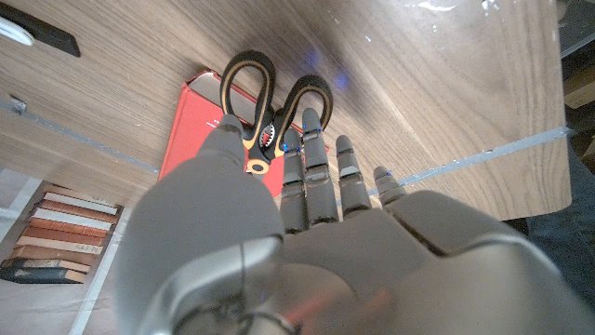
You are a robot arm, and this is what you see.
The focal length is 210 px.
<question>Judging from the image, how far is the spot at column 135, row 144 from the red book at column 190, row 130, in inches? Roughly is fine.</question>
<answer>6 inches</answer>
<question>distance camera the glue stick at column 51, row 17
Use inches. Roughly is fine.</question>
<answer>Can't see any glue stick</answer>
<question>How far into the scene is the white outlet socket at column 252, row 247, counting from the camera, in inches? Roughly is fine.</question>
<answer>No white outlet socket in this image</answer>
